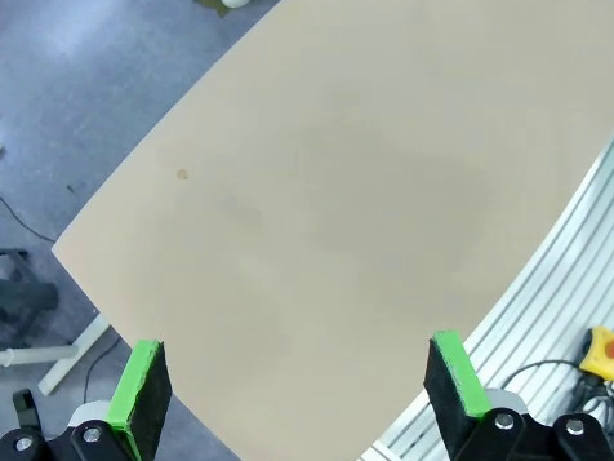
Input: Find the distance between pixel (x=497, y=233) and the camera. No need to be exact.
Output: I'd say 66 cm.
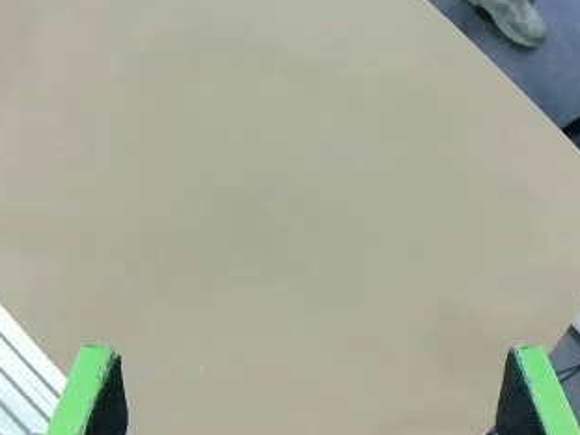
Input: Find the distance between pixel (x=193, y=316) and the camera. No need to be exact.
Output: I'd say 67 cm.
